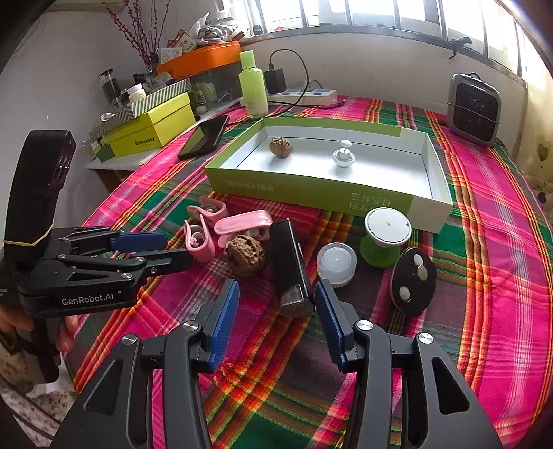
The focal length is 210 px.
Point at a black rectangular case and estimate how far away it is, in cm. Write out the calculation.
Position in the image: (289, 266)
Edges: (273, 270), (304, 265)
Size in pixels = √((304 − 273)² + (270 − 265)²) = 31 px
True size ≈ 1.9 cm
Distance = focal length × true size / size in pixels = 210 × 1.9 / 31 = 12.9 cm
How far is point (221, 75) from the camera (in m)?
0.521
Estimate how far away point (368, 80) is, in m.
0.453
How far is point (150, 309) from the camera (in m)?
0.150
